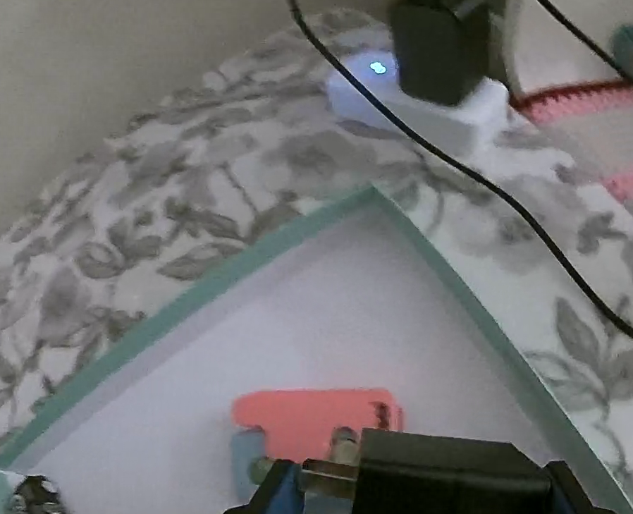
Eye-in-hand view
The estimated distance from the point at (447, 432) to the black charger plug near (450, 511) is 7.7 centimetres.
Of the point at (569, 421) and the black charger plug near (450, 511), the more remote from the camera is the point at (569, 421).
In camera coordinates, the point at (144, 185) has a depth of 32.5 centimetres.
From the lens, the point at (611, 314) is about 15.8 centimetres away.
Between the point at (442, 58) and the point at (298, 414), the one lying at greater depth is the point at (442, 58).
